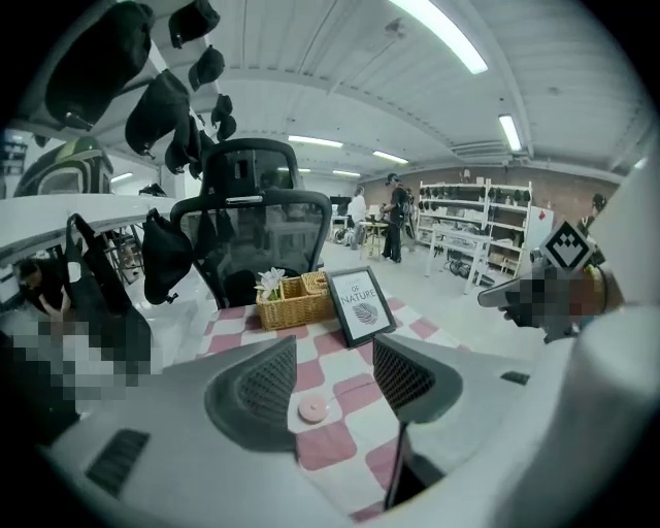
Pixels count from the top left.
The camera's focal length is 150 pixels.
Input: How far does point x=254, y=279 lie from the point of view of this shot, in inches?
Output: 20.3
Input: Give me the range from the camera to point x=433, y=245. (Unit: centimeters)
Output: 213.5
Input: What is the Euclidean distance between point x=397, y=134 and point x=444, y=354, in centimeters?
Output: 425.4
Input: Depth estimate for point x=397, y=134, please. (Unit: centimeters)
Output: 280.3
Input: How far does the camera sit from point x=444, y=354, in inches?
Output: 2.4
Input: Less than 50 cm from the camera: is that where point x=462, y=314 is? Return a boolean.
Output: False
